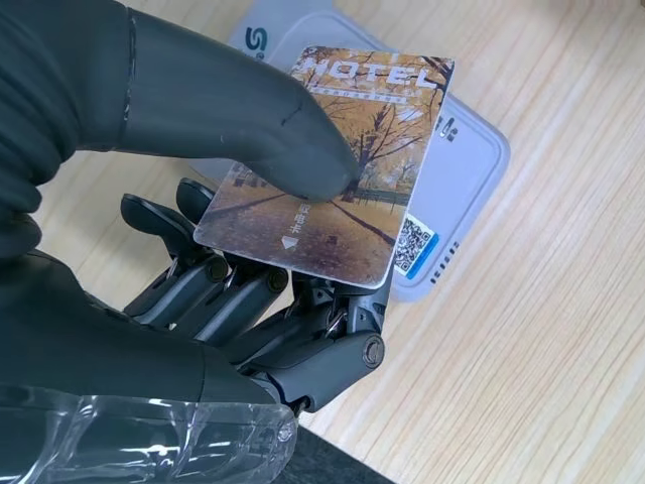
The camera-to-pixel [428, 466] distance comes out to 202mm.
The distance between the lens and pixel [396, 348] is 202mm.
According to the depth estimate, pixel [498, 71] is 204mm from the camera.
